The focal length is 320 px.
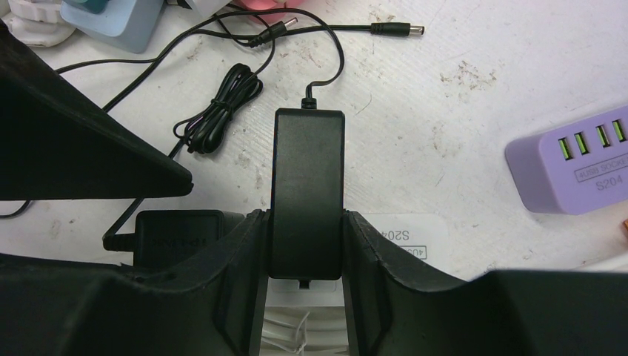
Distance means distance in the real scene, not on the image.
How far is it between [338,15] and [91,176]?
0.183 meters

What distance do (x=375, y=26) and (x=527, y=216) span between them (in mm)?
160

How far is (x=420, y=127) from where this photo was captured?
0.695ft

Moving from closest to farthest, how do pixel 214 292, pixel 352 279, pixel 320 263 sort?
pixel 214 292 → pixel 352 279 → pixel 320 263

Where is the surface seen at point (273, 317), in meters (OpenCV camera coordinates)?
(-0.023, 0.085, 0.194)

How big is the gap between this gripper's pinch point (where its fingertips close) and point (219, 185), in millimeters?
81

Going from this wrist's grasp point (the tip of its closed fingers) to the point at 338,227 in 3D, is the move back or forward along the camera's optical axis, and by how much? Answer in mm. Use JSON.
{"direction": "back", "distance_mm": 20}

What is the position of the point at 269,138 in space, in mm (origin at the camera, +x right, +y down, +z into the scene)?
(-28, -26, 211)

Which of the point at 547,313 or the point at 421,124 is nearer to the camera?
the point at 547,313

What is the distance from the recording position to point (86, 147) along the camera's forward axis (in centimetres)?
10.8

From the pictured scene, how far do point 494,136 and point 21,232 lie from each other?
312mm

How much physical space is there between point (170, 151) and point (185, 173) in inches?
3.10

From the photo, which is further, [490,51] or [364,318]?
[490,51]

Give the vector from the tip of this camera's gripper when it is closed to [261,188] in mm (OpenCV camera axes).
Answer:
(-29, -12, 57)

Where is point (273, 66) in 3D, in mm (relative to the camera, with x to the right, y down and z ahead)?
(-26, -75, 218)

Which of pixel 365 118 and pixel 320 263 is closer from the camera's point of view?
pixel 320 263

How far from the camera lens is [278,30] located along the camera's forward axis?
21.1 centimetres

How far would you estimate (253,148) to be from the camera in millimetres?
210

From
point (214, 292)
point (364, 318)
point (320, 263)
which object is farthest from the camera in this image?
point (320, 263)

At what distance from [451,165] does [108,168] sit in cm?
18.9

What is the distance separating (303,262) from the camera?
0.418 feet

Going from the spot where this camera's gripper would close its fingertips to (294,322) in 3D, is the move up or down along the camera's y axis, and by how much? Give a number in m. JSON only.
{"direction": "down", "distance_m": 0.070}

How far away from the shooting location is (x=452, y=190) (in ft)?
0.675

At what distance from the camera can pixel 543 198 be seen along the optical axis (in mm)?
185

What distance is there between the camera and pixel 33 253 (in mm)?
201

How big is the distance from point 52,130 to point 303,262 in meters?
0.095

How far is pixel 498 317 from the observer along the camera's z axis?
3.2 centimetres
